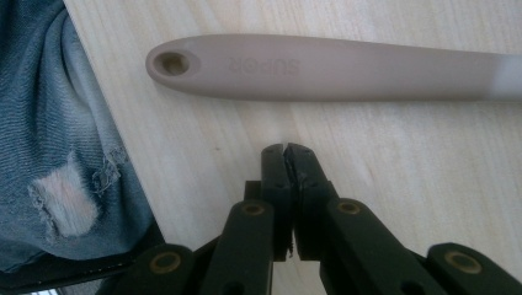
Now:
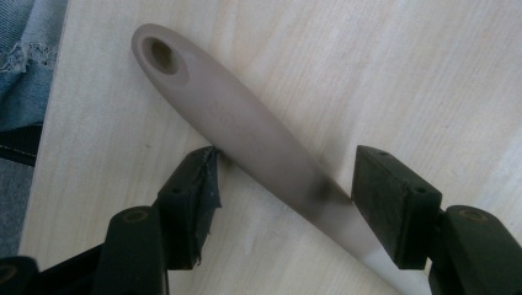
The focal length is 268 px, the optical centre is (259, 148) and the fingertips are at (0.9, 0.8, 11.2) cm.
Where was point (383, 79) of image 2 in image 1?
out of view
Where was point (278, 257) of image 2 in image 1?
[403, 167]
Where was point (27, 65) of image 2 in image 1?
[119, 170]
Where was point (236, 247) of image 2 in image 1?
[355, 184]
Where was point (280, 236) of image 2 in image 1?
[388, 146]
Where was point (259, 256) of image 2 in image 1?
[383, 178]
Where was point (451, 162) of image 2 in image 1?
out of view
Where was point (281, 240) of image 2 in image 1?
[392, 148]
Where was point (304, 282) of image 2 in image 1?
[452, 175]
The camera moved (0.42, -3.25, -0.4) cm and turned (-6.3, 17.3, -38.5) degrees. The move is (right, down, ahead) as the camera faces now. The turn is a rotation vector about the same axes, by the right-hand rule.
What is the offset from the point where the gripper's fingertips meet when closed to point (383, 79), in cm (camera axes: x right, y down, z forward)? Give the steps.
Match in image 1: out of view, so can't triangulate
Depth by eye ≈ 10.6 cm
Right of the camera = (x − centre x) × depth ÷ focal length = (383 − 259) × 10.6 ÷ 268 = 4.9 cm
Down from the camera = (y − centre y) × depth ÷ focal length = (79 − 148) × 10.6 ÷ 268 = -2.7 cm
Offset = (right, down, depth) − fingertips = (4.9, -2.7, 10.6) − (0.9, 0.8, 11.2) = (4.0, -3.5, -0.6) cm
Between the fingers? no
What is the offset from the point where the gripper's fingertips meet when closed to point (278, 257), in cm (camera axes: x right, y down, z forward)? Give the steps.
Match in image 1: (403, 167)
Lens distortion: small
With the camera's turn undone = (403, 167) rotated by (6.3, -17.3, 38.5) degrees = (286, 191)
Shift in y = 191 − 257 = -66 px
Pixels from centre = 191 − 148 = 43 px
Depth = (focal length × move down − pixels from centre × move ahead) ÷ shift = (268 × (-3.25) − 43 × (-0.4)) ÷ (-66) = (-871 − (-17.2)) ÷ (-66) = -853.8 ÷ (-66) = 12.9 cm
Right of the camera = (x − centre x) × depth ÷ focal length = (278 − 259) × 12.9 ÷ 268 = 0.9 cm
Down from the camera = (y − centre y) × depth ÷ focal length = (257 − 148) × 12.9 ÷ 268 = 5.2 cm
Offset = (right, down, depth) − fingertips = (0.9, 5.2, 12.9) − (0.9, 0.8, 11.2) = (0.0, 4.4, 1.7) cm
Between the fingers? no
